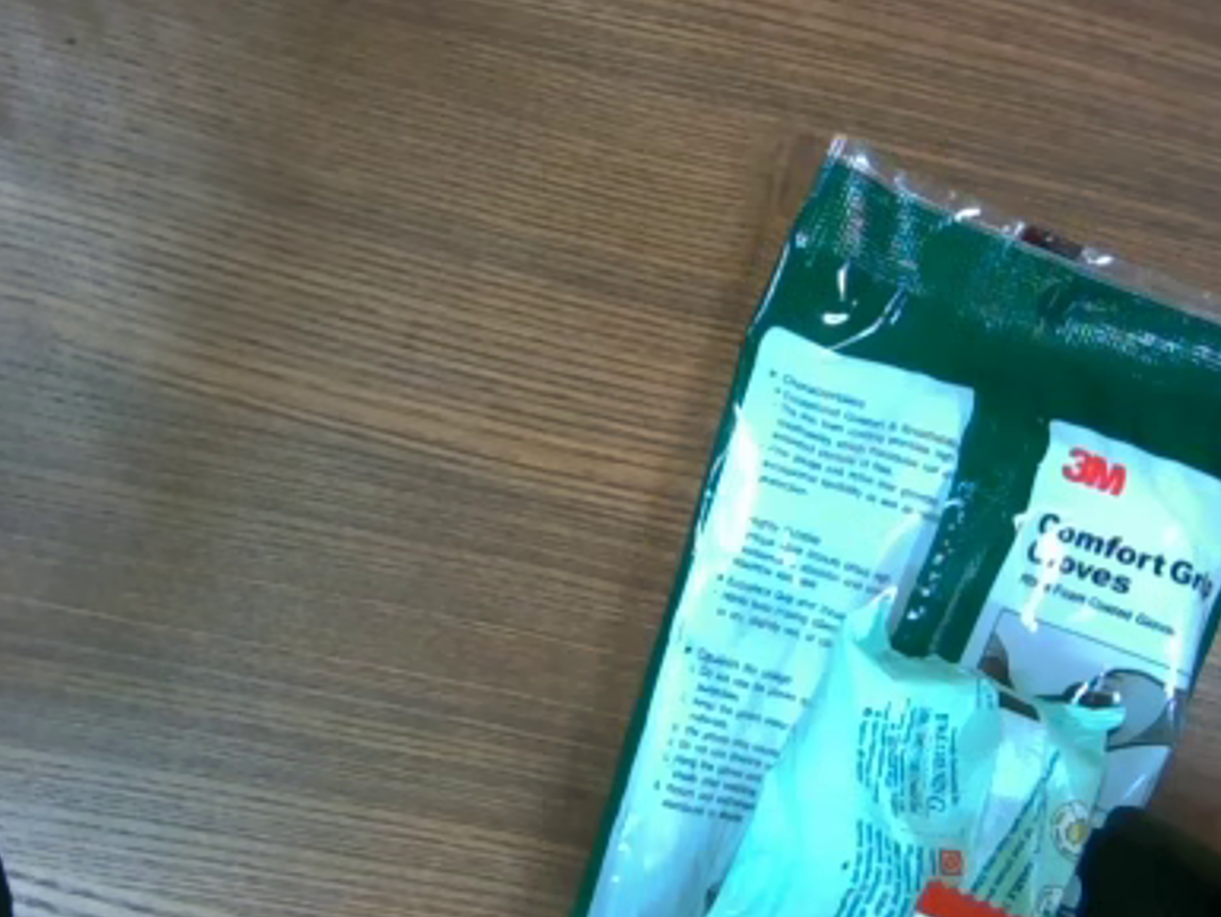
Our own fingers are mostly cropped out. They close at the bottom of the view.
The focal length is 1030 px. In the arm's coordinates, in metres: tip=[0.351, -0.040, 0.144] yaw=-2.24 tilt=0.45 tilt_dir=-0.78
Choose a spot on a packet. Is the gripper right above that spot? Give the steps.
Packet: at (997, 445)
Spot straight below the gripper: (504, 646)
Gap right in the image ≈ 0.115 m
Gap up in the image ≈ 0.049 m
Image right, in the arm's axes = (cos(yaw), sin(yaw)) = (cos(-2.24), sin(-2.24)) = (-0.620, -0.784)
Image up, in the arm's axes = (-sin(yaw), cos(yaw)) = (0.784, -0.620)
Move = gap right * image right + gap up * image up = 0.115 * (-0.620, -0.784) + 0.049 * (0.784, -0.620) = (-0.033, -0.121) m
Goal = tip + move = (0.351, -0.040) + (-0.033, -0.121) = (0.318, -0.161) m
Distance to move = sqrt((-0.033)^2 + (-0.121)^2) = 0.125 m
Lined up (within 0.02 m)? 0.125 >= 0.02, so no
